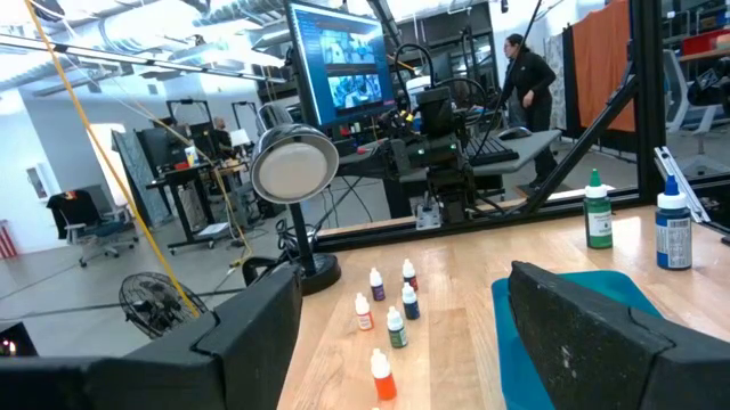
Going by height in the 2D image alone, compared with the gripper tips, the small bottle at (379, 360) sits lower.
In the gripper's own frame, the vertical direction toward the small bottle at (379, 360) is down.
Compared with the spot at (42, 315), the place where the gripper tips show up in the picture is higher.
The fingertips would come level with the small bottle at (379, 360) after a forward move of 19 cm.
